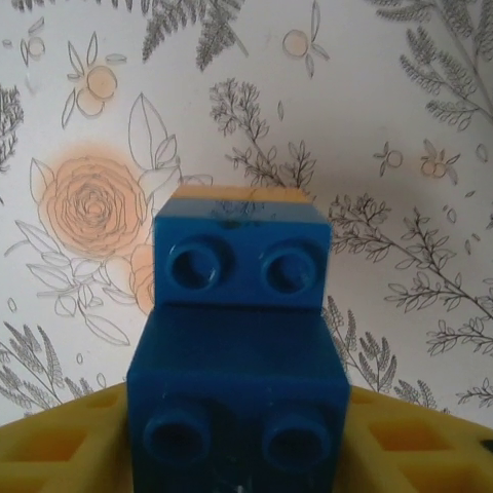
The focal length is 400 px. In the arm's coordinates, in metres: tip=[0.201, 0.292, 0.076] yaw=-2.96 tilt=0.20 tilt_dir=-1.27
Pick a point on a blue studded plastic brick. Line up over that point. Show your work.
Blue studded plastic brick: at (237, 390)
Going straight down, the gripper lands at: (228, 398)
Gap right in the picture ≈ 0.002 m
Gap up in the picture ≈ 0.018 m
Picture right, in the arm's axes = (cos(yaw), sin(yaw)) = (cos(-2.96), sin(-2.96)) = (-0.984, -0.181)
Picture up, in the arm's axes = (-sin(yaw), cos(yaw)) = (0.181, -0.984)
Move = gap right * picture right + gap up * picture up = 0.002 * (-0.984, -0.181) + 0.018 * (0.181, -0.984) = (0.001, -0.018) m
Goal = tip + move = (0.201, 0.292) + (0.001, -0.018) = (0.202, 0.274) m
Distance to move = sqrt(0.001^2 + (-0.018)^2) = 0.018 m
Lined up before the move (within 0.02 m)? 0.018 < 0.02, so yes
